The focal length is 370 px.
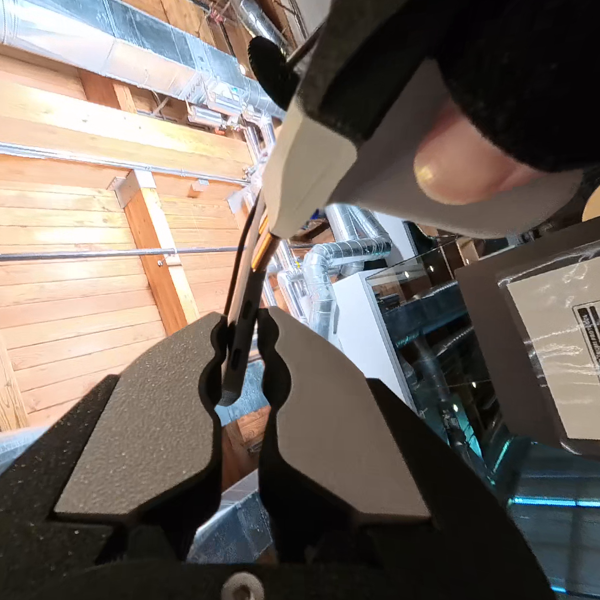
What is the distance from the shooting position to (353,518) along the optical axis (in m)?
0.061

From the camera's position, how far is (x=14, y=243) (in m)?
2.097

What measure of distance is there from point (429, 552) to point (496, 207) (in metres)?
0.068

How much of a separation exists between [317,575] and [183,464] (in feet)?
0.102

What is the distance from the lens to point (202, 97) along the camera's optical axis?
292.5cm

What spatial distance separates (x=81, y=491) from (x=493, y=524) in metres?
0.072

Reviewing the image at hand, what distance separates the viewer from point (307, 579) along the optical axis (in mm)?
48

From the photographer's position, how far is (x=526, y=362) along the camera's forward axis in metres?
0.564

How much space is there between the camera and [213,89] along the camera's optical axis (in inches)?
113.10

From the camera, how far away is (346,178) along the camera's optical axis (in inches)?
3.39

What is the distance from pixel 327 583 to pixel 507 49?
0.076 meters

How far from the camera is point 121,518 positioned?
0.055 meters

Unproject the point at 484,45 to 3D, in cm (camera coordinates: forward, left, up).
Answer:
(5.9, -2.4, 3.4)

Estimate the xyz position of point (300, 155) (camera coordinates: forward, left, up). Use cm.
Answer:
(7.8, 0.1, 2.8)

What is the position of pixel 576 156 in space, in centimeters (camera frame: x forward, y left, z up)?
(6.0, -3.7, 1.9)

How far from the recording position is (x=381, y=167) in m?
0.083

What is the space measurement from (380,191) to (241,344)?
2.63 inches
